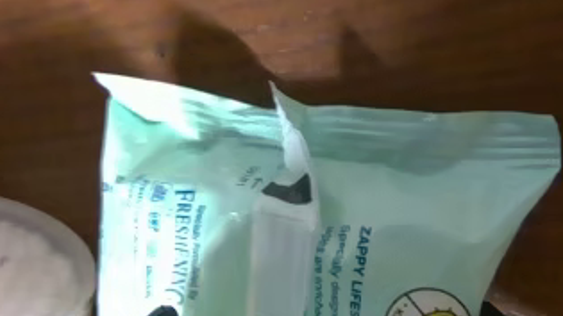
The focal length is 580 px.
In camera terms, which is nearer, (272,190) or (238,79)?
(272,190)

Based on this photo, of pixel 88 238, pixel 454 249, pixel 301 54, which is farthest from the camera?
pixel 88 238

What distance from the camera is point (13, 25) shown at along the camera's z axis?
0.15 m

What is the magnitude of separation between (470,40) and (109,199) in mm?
72

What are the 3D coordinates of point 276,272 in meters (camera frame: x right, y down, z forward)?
(-0.001, 0.018, 0.090)

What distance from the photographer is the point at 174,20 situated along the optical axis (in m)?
0.13

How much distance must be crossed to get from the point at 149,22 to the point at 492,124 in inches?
3.09

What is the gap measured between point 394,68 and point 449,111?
0.53 inches

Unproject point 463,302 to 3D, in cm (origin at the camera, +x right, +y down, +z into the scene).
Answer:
(2.7, 2.1, 8.3)

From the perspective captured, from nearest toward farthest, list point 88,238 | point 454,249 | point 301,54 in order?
1. point 454,249
2. point 301,54
3. point 88,238

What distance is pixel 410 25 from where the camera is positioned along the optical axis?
109mm

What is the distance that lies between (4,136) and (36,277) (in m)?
0.05

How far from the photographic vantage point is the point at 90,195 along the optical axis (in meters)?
0.14

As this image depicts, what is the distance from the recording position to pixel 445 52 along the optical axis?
0.11 metres

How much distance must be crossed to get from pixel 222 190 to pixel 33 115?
0.08m

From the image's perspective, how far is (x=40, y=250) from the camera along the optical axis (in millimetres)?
131

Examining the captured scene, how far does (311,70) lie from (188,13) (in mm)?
32

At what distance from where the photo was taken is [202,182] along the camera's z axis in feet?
0.32

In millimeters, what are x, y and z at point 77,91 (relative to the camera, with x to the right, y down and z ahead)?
(-49, -16, 142)

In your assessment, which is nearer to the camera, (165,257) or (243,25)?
(165,257)

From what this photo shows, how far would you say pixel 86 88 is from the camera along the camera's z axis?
0.463ft

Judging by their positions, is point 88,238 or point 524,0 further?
point 88,238

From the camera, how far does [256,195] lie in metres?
0.09
